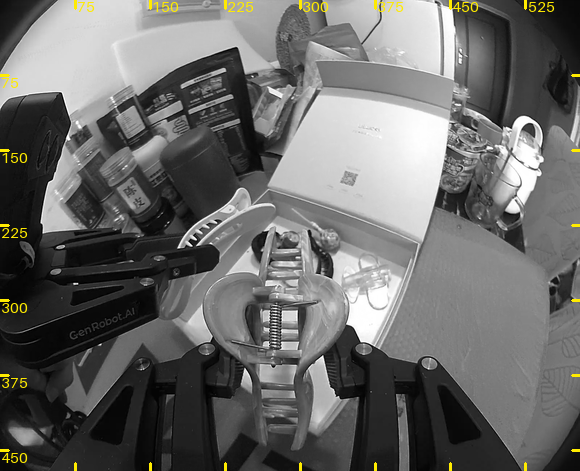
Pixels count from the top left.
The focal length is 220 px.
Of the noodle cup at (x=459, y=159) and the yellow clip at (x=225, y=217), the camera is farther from the noodle cup.
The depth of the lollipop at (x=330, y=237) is 28 cm.
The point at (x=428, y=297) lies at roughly 23 cm from the camera.
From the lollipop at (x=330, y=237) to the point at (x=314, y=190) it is 7 cm.
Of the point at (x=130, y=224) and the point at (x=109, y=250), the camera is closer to the point at (x=109, y=250).
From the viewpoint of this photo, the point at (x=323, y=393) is 20 cm away.
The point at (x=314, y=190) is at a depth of 28 cm.
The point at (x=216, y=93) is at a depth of 31 cm.
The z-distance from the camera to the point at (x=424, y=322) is 21 cm.
